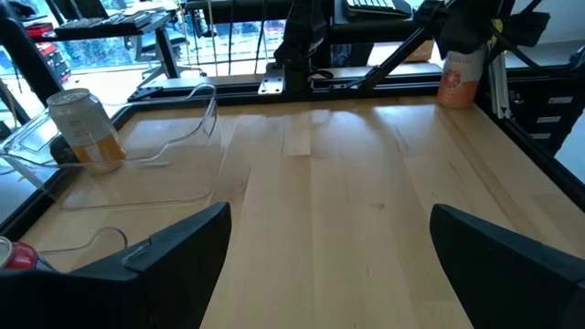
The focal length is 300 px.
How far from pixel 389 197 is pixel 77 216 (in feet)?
1.388

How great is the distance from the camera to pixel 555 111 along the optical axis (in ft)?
1.976

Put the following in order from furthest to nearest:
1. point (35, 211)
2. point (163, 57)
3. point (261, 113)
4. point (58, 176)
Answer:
point (163, 57) → point (261, 113) → point (58, 176) → point (35, 211)

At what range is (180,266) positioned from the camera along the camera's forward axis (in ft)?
0.238

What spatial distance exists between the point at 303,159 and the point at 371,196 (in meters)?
0.123

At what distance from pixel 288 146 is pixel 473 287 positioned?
16.46 inches

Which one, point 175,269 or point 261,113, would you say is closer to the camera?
point 175,269

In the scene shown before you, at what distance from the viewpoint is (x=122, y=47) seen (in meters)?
2.861

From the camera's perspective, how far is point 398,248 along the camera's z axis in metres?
0.326

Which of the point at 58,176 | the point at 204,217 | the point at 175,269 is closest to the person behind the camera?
the point at 175,269

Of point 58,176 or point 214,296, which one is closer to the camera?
point 214,296

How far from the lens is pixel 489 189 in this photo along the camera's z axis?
384 mm

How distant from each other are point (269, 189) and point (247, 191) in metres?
0.031

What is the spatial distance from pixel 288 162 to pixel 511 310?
1.301 ft

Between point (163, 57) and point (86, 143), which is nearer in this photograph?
point (86, 143)

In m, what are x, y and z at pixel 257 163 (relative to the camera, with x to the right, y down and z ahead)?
(-0.059, -0.007, 0.463)

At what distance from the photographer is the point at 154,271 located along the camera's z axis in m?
0.063

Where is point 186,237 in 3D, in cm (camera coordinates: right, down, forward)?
(-2.8, 1.8, 7.7)

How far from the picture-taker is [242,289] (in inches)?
11.89

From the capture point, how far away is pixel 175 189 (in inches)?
16.88

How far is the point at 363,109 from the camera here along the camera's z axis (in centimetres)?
57.0

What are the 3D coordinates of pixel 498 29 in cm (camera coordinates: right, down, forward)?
(29.8, -20.3, 43.0)

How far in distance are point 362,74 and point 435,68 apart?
0.562 ft
